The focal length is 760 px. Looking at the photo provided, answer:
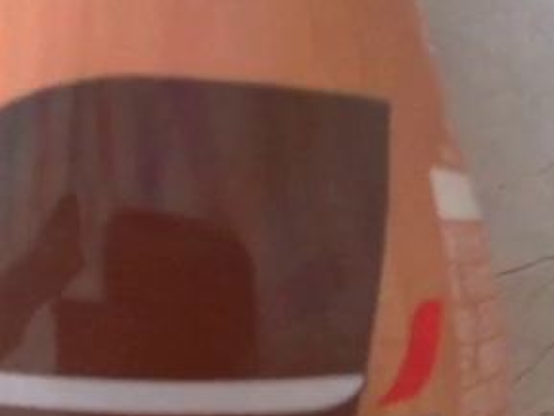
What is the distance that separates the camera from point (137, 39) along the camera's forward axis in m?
0.05

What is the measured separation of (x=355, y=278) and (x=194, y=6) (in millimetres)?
22

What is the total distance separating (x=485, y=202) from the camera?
82 millimetres

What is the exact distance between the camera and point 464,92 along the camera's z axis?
0.268ft

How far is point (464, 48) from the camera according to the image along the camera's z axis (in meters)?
0.08

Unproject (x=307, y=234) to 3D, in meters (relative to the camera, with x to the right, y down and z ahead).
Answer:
(0.002, 0.002, 0.054)

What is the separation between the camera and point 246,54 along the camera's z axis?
0.06 meters

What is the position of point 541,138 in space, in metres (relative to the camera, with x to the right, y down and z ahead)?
(0.026, -0.006, 0.079)

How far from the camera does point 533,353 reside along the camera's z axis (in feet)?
0.27

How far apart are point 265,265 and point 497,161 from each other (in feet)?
0.12

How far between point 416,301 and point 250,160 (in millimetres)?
17

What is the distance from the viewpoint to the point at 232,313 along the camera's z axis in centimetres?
5.1

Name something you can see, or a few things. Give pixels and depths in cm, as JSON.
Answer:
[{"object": "orange-and-brown Nescafe bottle", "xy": [146, 380], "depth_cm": 4.8}]

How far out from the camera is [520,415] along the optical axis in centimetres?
8.3
